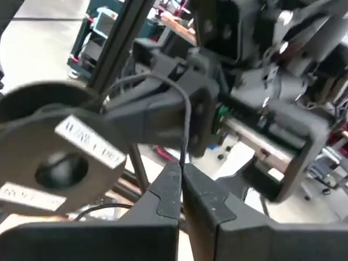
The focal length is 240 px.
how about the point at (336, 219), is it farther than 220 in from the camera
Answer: Nope.
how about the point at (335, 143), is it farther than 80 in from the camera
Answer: Yep.
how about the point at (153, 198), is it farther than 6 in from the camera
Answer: Nope.
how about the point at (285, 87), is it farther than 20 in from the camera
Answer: Nope.
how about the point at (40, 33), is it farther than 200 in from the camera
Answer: Nope.
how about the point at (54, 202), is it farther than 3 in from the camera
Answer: Yep.
